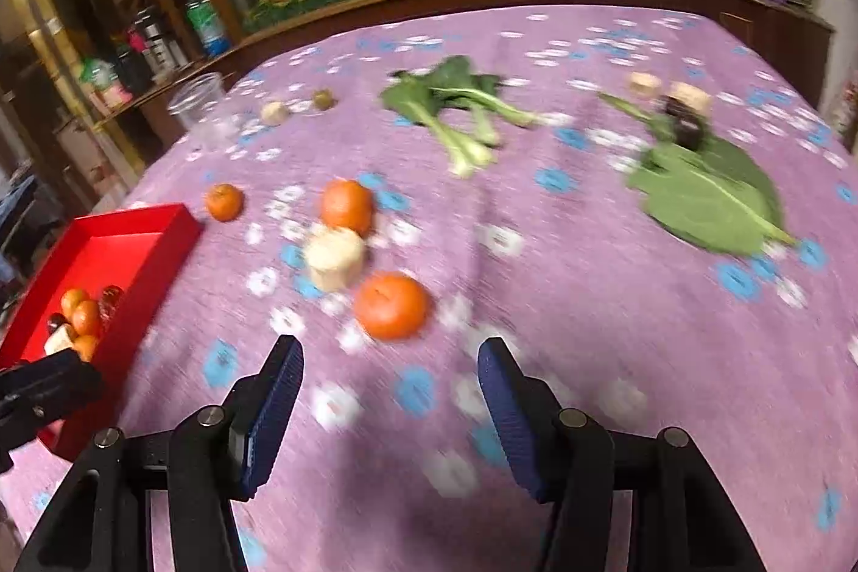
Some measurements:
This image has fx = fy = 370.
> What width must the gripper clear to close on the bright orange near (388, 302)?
3.6 cm
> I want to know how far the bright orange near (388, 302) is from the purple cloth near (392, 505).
9.1 cm
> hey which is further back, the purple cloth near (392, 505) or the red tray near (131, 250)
the red tray
